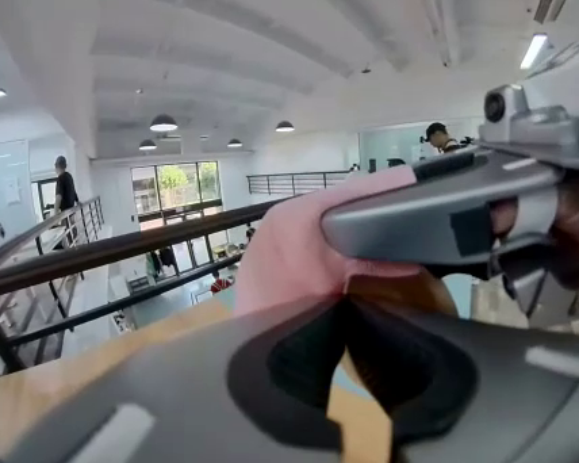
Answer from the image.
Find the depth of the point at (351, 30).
2.68 m

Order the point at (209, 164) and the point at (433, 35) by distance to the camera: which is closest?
the point at (433, 35)

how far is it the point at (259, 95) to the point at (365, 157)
4.05 m

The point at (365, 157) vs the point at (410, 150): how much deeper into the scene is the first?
0.98 m

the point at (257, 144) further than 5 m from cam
yes

